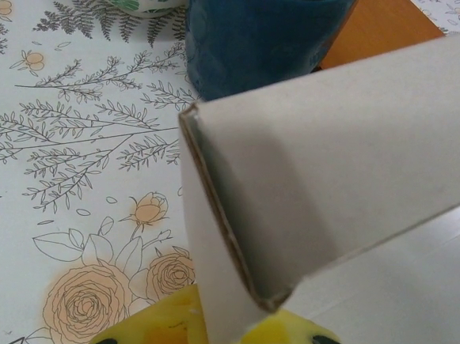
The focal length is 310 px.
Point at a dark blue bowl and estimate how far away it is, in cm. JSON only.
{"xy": [246, 45], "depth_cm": 14.9}
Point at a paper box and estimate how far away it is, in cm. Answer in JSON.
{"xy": [309, 169], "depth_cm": 5.4}
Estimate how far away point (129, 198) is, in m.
0.169
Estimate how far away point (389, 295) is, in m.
0.160
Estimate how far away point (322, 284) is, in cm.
15.8
